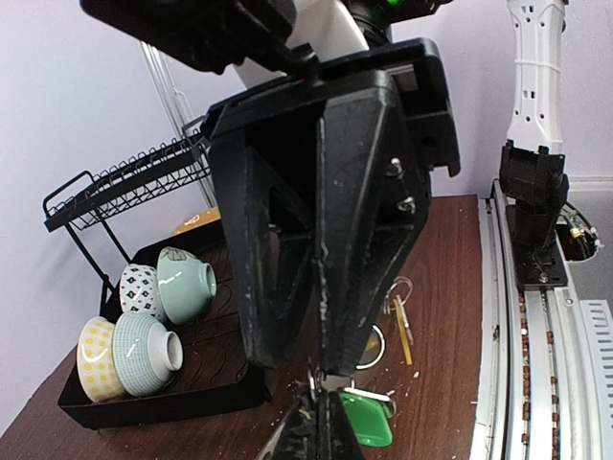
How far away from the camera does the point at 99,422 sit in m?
0.296

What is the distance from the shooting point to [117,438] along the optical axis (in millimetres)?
313

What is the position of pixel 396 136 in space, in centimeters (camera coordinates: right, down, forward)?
(2.4, -3.0, 8.9)

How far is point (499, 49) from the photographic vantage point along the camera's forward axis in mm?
429

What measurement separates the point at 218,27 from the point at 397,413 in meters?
0.320

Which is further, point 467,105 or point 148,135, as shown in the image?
point 148,135

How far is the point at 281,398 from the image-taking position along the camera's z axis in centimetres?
32.7

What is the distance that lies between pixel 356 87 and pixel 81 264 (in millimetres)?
689

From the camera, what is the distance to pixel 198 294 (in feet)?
1.419

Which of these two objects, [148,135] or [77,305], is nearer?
[77,305]

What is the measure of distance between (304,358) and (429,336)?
14.9cm

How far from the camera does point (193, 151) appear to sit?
363 mm

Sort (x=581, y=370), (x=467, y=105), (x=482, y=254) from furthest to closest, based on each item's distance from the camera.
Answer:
(x=467, y=105) > (x=482, y=254) > (x=581, y=370)

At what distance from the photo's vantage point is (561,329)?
0.274m

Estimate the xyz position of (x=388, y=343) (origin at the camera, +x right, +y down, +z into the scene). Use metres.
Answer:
(0.083, 0.119, 0.350)

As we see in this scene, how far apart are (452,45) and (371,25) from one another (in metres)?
0.435

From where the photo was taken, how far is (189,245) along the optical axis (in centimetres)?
63.7
